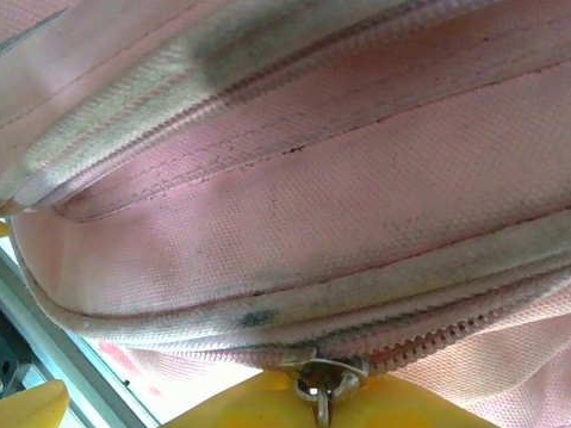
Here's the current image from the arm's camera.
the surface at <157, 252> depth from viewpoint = 9.0 centimetres
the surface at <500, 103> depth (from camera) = 6.8 centimetres
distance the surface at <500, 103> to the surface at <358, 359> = 4.5 centimetres
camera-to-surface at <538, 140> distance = 6.6 centimetres
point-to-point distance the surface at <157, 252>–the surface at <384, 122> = 4.8 centimetres
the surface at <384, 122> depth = 7.4 centimetres
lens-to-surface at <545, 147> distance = 6.6 centimetres
